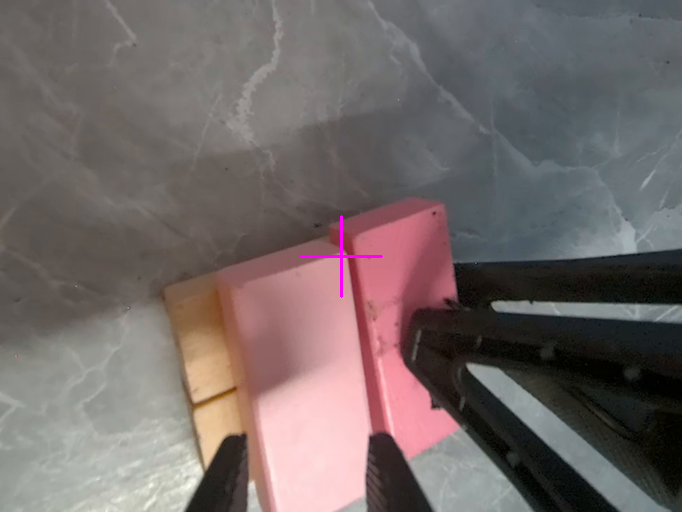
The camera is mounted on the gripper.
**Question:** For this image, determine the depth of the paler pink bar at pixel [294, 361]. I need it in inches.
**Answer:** The camera is 4.5in from the paler pink bar at pixel [294, 361].

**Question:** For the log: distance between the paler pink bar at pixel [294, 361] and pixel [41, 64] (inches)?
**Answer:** My estimate is 3.4in.

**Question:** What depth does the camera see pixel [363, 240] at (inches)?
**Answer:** Pixel [363, 240] sits about 4.6in away.

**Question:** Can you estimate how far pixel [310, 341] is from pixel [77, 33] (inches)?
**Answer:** 3.4in

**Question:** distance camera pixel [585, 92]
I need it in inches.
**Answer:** 7.4in.

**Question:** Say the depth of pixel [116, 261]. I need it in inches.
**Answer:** Its depth is about 4.6in.

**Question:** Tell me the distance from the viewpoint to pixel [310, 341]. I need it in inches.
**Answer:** About 4.5in from the camera.

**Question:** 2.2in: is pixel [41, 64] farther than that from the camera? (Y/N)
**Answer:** Y.

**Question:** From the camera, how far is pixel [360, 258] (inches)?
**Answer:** Close to 4.6in.

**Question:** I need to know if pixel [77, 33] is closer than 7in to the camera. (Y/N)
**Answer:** Y.

